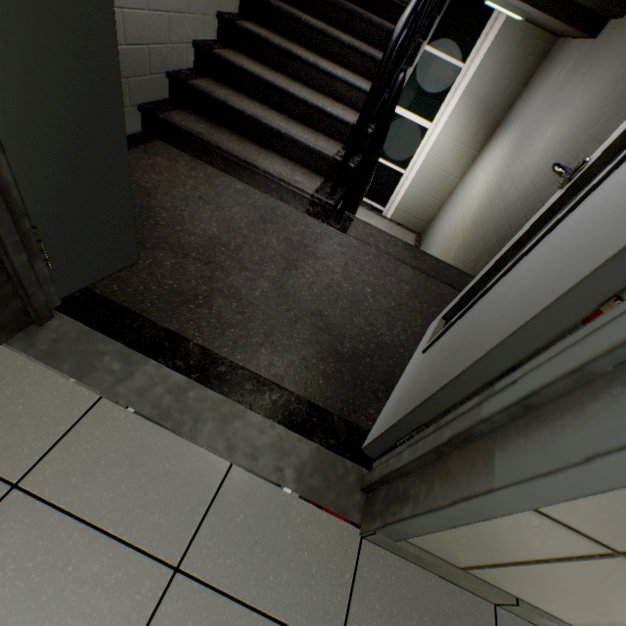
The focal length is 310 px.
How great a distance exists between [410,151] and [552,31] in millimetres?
2333

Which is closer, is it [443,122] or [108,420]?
[108,420]

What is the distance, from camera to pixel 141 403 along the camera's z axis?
1099mm

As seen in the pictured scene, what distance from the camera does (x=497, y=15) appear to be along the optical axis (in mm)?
4473

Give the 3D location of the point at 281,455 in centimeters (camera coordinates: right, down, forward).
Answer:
(-12, 52, 114)

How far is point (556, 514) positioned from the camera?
625mm

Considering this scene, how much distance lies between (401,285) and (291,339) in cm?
96

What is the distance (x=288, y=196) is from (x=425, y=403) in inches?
70.1

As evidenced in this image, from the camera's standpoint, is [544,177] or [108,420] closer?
[108,420]

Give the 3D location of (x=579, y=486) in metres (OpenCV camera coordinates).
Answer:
(0.44, 0.29, 0.52)

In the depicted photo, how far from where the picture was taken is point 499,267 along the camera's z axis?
1354 millimetres

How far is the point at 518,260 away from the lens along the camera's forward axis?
1.05m

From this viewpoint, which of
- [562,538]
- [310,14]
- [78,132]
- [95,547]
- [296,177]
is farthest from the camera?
[310,14]

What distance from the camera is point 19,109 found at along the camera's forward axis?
0.80 metres

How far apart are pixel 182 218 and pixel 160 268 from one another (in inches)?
17.2

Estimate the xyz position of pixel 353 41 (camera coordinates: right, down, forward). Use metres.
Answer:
(0.33, -2.19, 2.52)

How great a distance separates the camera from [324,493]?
1.10m

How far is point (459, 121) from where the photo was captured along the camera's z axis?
527 cm

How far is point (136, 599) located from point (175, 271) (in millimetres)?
1209

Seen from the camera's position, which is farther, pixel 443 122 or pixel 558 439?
pixel 443 122

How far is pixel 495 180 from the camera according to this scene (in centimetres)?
398

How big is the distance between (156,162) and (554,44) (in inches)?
224

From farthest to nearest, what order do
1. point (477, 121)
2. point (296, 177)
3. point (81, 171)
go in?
point (477, 121)
point (296, 177)
point (81, 171)
